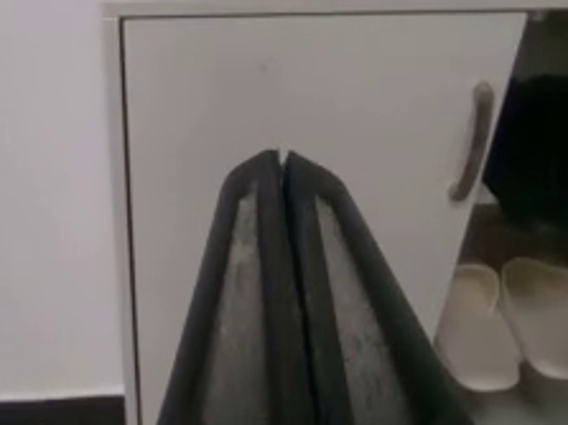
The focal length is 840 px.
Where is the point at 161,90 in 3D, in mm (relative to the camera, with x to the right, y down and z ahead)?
(-81, -80, 542)

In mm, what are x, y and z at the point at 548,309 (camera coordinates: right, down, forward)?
(306, 113, 999)

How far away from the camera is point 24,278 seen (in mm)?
1052

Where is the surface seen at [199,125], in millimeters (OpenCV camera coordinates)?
(-59, -59, 568)

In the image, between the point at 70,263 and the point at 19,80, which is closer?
the point at 19,80

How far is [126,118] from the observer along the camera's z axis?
1.795 ft

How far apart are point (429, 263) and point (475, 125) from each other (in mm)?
140

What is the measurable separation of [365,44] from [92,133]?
45.4 centimetres

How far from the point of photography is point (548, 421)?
3.847 feet

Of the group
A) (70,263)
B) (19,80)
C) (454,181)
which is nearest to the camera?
(454,181)

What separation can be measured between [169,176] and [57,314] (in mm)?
586

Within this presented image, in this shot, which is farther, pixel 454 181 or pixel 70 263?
pixel 70 263

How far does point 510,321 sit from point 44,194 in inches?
22.22

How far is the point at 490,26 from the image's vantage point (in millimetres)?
575

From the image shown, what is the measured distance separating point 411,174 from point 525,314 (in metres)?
0.416

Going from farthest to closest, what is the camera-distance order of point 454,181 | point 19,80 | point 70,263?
point 70,263 → point 19,80 → point 454,181

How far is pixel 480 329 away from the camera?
3.163 feet

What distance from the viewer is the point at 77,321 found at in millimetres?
1122

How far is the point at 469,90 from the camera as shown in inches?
23.77

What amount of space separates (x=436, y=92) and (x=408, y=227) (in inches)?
4.97

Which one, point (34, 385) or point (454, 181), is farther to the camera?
point (34, 385)

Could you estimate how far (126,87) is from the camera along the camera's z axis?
530mm

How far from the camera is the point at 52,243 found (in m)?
1.022
